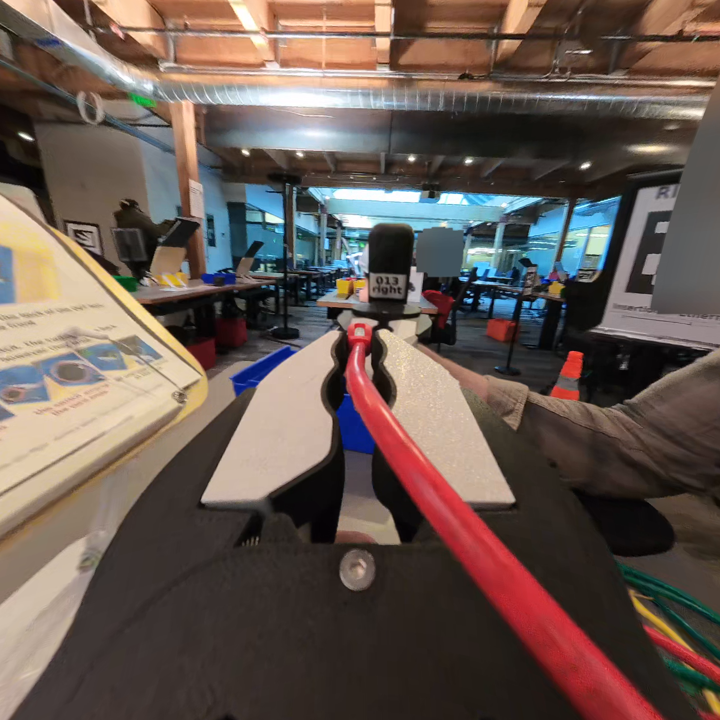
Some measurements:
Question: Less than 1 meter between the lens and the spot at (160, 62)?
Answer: No.

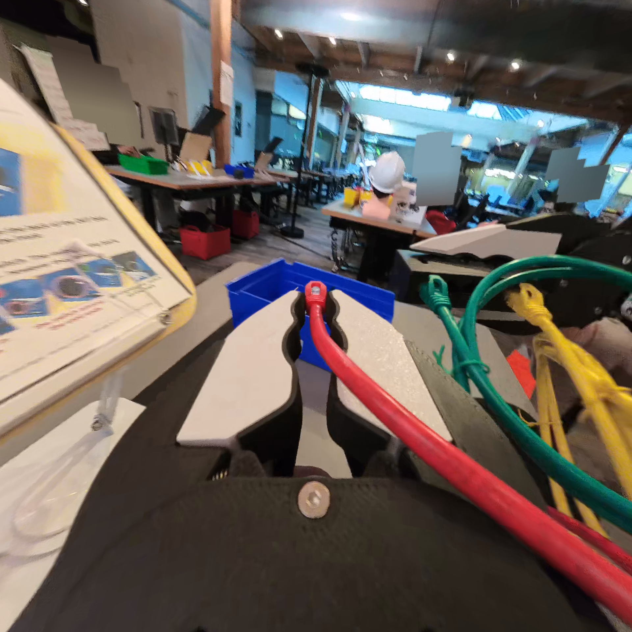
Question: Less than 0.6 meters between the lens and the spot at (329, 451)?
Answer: Yes.

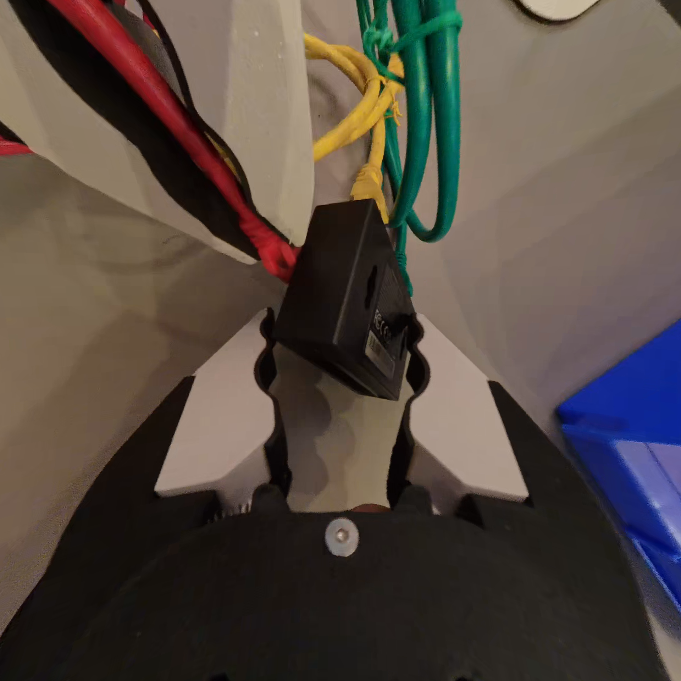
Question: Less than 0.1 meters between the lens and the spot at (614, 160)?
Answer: No.

